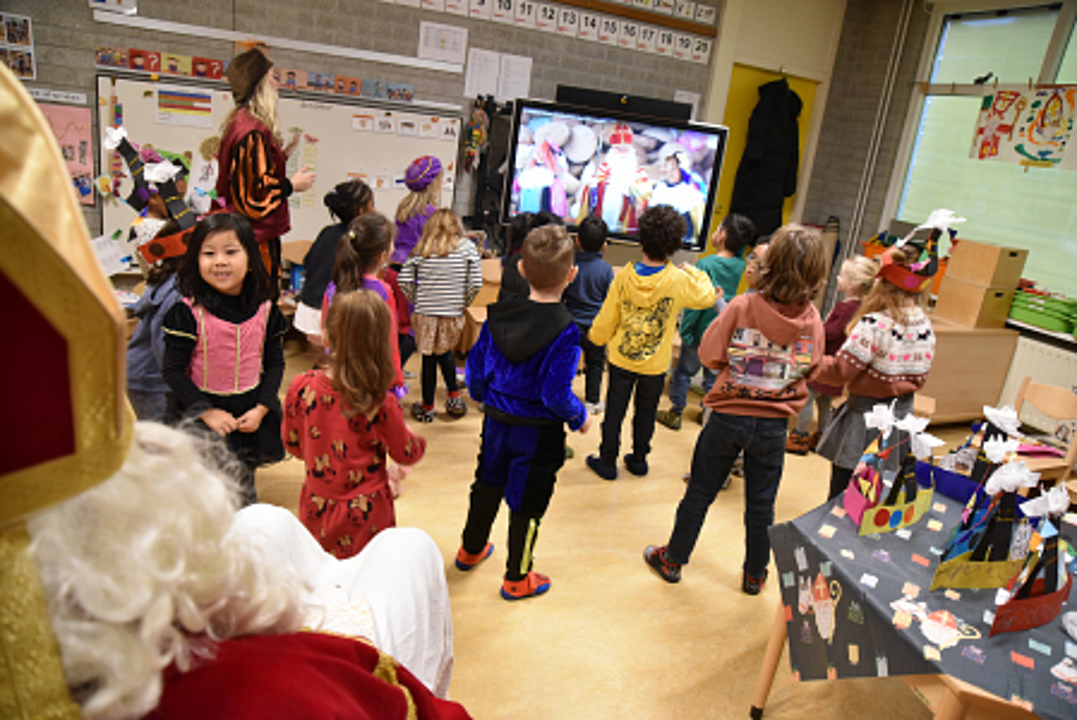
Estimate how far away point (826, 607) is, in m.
1.597
